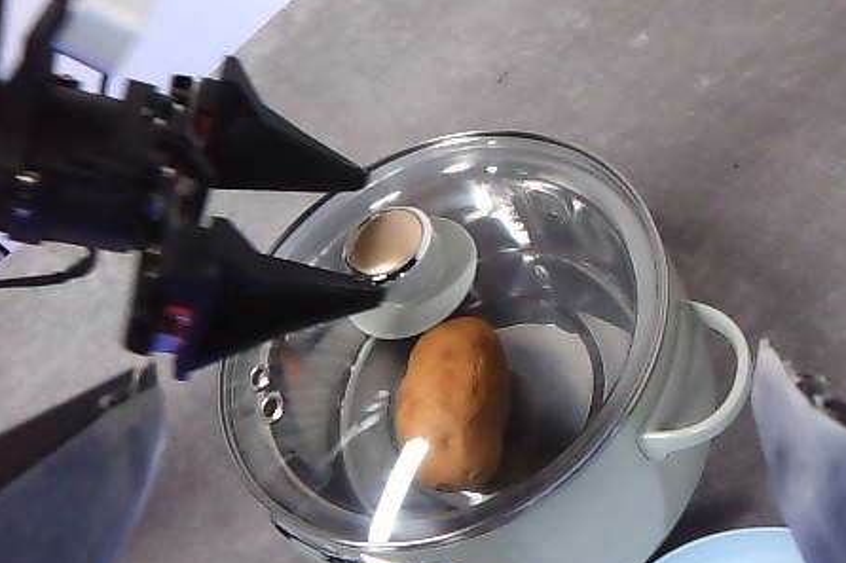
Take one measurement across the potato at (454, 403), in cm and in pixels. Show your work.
Real size: about 6.1 cm
Endpoints: (395, 403), (511, 403)
Size in the image = 511 - 395 = 116 px
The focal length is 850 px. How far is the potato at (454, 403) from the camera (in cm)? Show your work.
Depth = focal length * real size / size in the image = 850 * 6.1 / 116 = 44.7 cm
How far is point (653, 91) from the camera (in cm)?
66.2
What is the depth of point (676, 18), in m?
0.705
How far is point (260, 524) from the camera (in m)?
0.551
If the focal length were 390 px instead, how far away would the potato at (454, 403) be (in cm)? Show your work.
Depth = focal length * real size / size in the image = 390 * 6.1 / 116 = 20.5 cm
